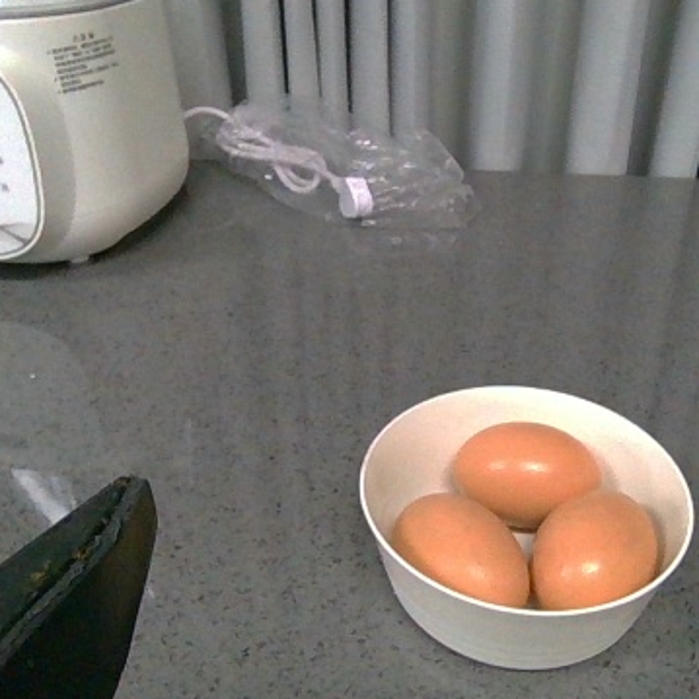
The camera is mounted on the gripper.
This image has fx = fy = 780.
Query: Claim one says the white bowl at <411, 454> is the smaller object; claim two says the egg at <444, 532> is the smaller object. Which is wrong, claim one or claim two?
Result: claim one
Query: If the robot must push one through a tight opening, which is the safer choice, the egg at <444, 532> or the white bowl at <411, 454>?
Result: the egg
